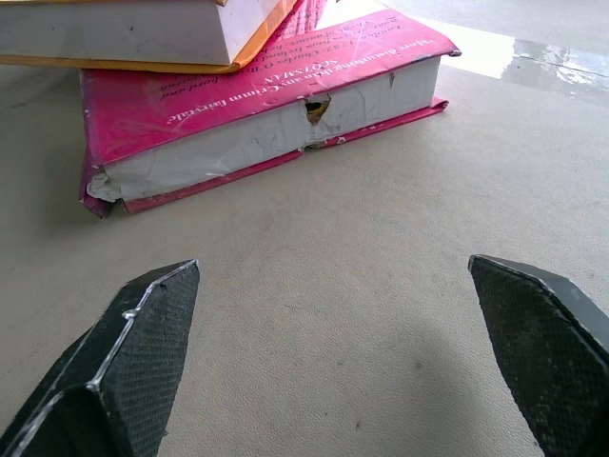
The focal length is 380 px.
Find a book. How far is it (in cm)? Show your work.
Location: (345, 71)
Opposite edges: (87, 149), (439, 34)
Apparent span = sqrt((439 - 87)^2 + (149 - 34)^2) = 370 px
Actual span: about 16.7 cm
Distance from the camera = focal length * actual span / apparent span = 380 * 16.7 / 370 = 17.2 cm
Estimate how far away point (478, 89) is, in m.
0.20
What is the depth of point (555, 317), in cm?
6.7
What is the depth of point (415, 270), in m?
0.13
